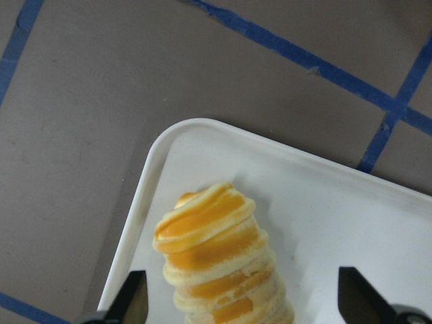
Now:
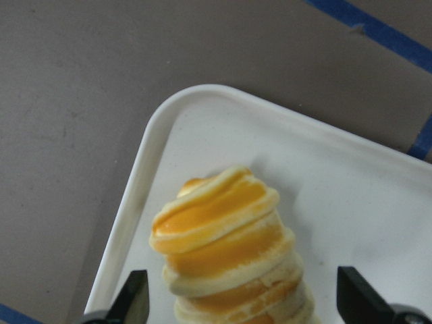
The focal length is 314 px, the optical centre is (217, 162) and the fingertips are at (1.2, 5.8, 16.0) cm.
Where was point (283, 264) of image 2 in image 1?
[258, 258]
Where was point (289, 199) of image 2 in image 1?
[264, 206]
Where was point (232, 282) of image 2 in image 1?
[219, 273]
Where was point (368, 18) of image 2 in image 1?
[322, 62]
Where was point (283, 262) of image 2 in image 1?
[259, 256]
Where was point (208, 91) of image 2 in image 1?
[197, 123]
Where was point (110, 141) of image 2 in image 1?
[118, 164]
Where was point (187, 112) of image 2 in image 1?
[180, 139]
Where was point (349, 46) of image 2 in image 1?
[308, 84]
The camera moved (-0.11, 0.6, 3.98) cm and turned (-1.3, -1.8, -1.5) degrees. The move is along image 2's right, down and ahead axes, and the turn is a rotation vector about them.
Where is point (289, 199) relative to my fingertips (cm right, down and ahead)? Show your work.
Same point in image 1: (264, 206)
Lens distortion: small
Without the rotation = (264, 206) rotated by (1.3, 1.8, 1.5) degrees = (273, 200)
Parallax in x = 273 - 289 = -16 px
Pixels from centre = 273 - 217 = 56 px
Depth = (focal length * move right - pixels from centre * move ahead) / parallax = (314 * (-0.11) - 56 * 3.98) / (-16) = (-34.54 - 222.88) / (-16) = -257.42 / (-16) = 16.1 cm
Right of the camera = (x - centre x) * depth / focal length = (289 - 217) * 16.1 / 314 = 3.7 cm
Down from the camera = (y - centre y) * depth / focal length = (199 - 162) * 16.1 / 314 = 1.9 cm
From the fingertips = (right, down, depth) - fingertips = (3.7, 1.9, 16.1) - (1.2, 5.8, 16.0) = (2.5, -3.9, 0.1) cm
Between the fingers? no
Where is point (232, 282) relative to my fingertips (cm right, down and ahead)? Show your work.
Same point in image 1: (219, 273)
Lens distortion: small
Without the rotation = (219, 273) rotated by (1.3, 1.8, 1.5) degrees = (226, 265)
Parallax in y = 265 - 282 = -17 px
Pixels from centre = 265 - 162 = 103 px
Depth = (focal length * move down - pixels from centre * move ahead) / parallax = (314 * 0.6 - 103 * 3.98) / (-17) = (188.4 - 409.94) / (-17) = -221.54 / (-17) = 13.0 cm
Right of the camera = (x - centre x) * depth / focal length = (232 - 217) * 13.0 / 314 = 0.6 cm
Down from the camera = (y - centre y) * depth / focal length = (282 - 162) * 13.0 / 314 = 5.0 cm
From the fingertips = (right, down, depth) - fingertips = (0.6, 5.0, 13.0) - (1.2, 5.8, 16.0) = (-0.6, -0.8, -3.0) cm
Between the fingers? maybe
